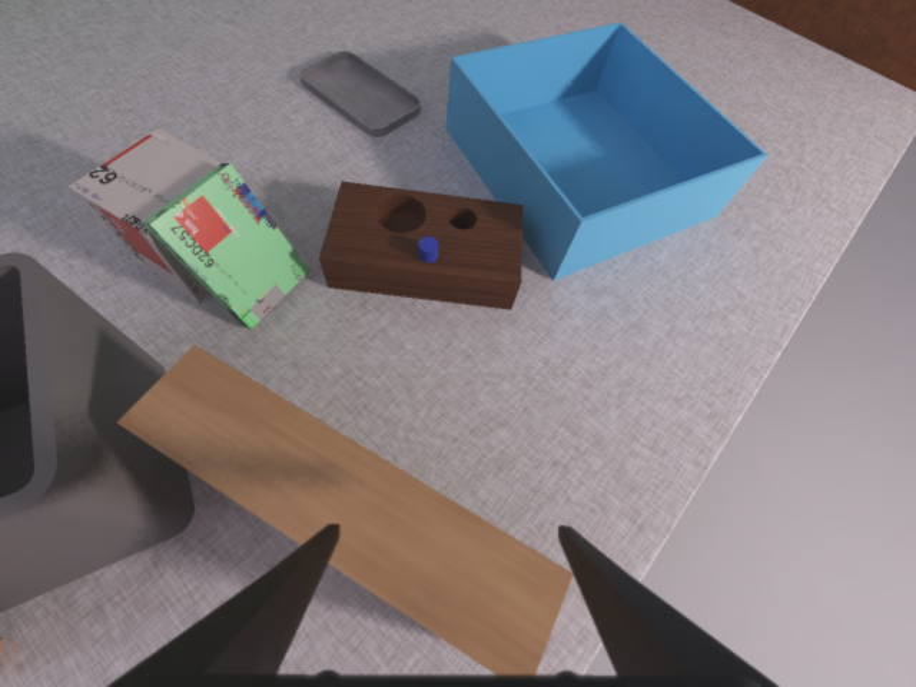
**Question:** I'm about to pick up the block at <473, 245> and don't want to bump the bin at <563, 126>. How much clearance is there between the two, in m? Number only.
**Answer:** 0.007

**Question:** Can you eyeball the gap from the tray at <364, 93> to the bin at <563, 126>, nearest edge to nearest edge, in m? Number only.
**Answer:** 0.036

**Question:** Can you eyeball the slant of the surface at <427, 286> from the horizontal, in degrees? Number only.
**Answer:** 90

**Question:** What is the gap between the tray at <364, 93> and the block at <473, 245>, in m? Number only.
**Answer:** 0.111

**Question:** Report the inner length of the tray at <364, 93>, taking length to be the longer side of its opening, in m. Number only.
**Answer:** 0.127

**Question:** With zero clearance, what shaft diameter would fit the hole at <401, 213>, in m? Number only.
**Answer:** 0.042

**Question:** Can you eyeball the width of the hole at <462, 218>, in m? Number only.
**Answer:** 0.024

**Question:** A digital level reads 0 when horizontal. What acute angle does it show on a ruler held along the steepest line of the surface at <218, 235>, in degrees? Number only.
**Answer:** 63

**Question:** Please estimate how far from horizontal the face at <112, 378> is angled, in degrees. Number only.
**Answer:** 90

